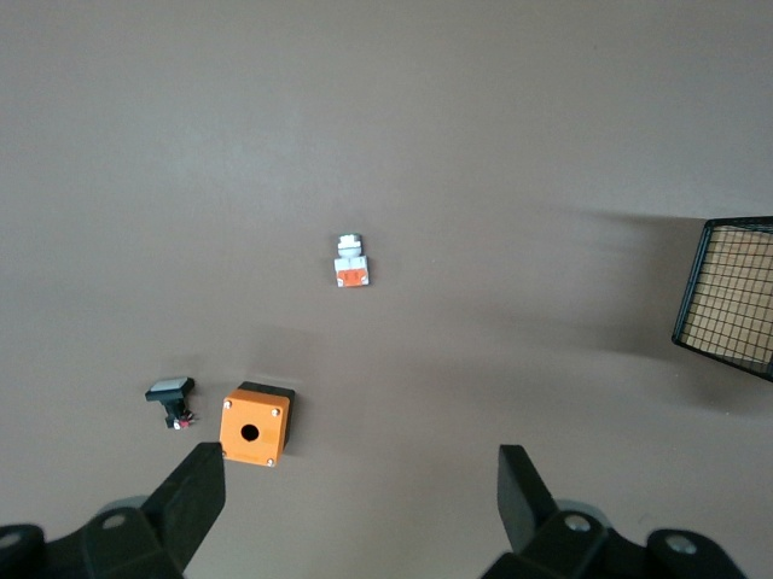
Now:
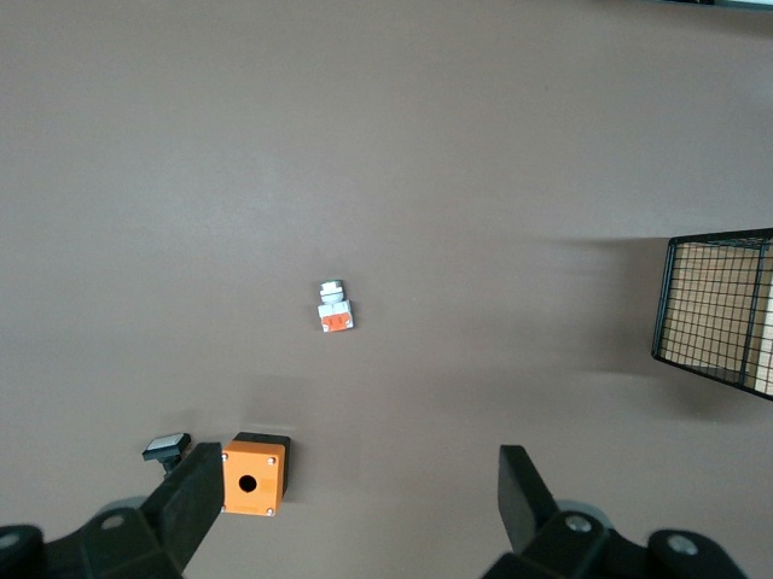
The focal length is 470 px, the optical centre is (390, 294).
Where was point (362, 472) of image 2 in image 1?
[365, 431]
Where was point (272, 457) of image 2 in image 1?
[276, 409]
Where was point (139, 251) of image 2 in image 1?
[153, 187]
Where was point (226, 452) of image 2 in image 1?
[230, 400]
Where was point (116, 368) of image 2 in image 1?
[123, 306]
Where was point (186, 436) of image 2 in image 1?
[190, 380]
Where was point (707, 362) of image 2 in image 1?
[733, 350]
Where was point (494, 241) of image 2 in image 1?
[522, 208]
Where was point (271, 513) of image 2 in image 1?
[271, 463]
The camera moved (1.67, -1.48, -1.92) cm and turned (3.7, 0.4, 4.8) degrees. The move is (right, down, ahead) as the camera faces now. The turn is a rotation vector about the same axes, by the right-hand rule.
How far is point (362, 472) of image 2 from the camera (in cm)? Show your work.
Same point in image 1: (365, 431)
Lens distortion: small
With the camera's turn undone = (365, 431) rotated by (-3.7, -0.4, -4.8) degrees = (374, 466)
Disparity in x = 374 - 362 = 12 px
Pixels from centre = 374 - 390 = -16 px
Depth = (focal length * move right - pixels from centre * move ahead) / disparity = (470 * 1.67 - (-16) * (-1.92)) / 12 = (784.9 - 30.72) / 12 = 754.18 / 12 = 62.8 cm
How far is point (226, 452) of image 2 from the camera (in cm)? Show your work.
Same point in image 1: (230, 400)
Lens distortion: small
With the camera's turn undone = (230, 400) rotated by (-3.7, -0.4, -4.8) degrees = (234, 446)
Disparity in x = 234 - 226 = 8 px, too small to triangulate
Depth: about 56.0 cm
